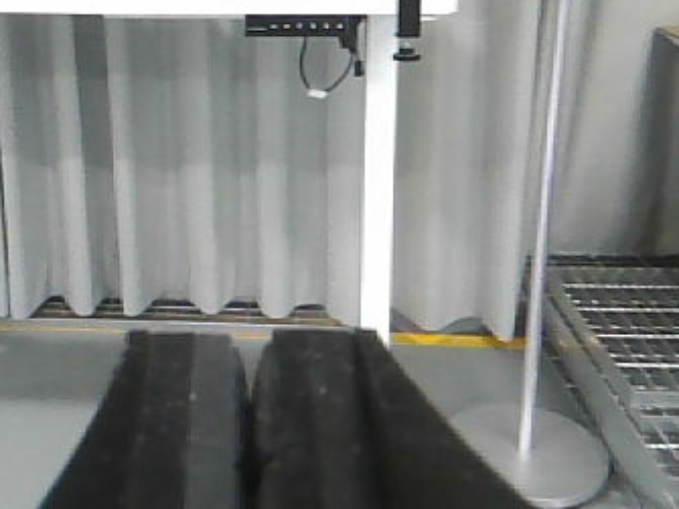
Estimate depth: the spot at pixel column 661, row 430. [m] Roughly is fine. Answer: That's 1.62 m.
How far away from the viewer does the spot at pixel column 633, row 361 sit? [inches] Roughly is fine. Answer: Around 69 in.
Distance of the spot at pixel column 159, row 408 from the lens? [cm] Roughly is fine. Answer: 10 cm.
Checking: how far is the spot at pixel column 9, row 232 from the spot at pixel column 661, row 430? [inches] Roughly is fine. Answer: Just about 51 in.
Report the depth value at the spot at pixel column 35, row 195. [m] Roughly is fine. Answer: Close to 2.07 m.
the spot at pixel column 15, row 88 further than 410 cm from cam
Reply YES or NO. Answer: NO
